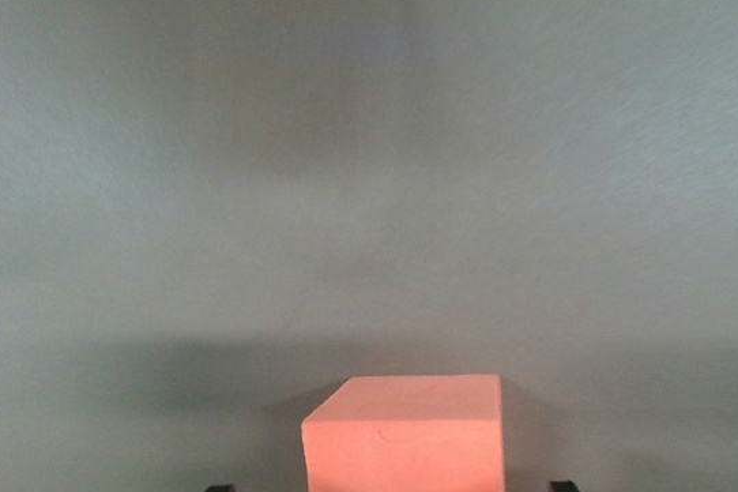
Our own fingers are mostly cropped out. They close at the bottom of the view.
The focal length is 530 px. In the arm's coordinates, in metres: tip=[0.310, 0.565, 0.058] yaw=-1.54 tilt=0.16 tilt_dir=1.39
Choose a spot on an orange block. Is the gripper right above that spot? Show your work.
Orange block: at (403, 451)
Spot straight below the gripper: (394, 489)
Offset right in the image ≈ 0.003 m
Offset up in the image ≈ 0.013 m
Image right, in the arm's axes = (cos(yaw), sin(yaw)) = (cos(-1.54), sin(-1.54)) = (0.031, -1.000)
Image up, in the arm's axes = (-sin(yaw), cos(yaw)) = (1.000, 0.031)
Move = offset right × image right + offset up × image up = 0.003 × (0.031, -1.000) + 0.013 × (1.000, 0.031) = (0.013, -0.003) m
New position = tip + move = (0.310, 0.565) + (0.013, -0.003) = (0.323, 0.562) m
Length of the move = √(0.013² + (-0.003)²) = 0.013 m
Lined up (within 0.02 m)? 0.013 < 0.02, so yes
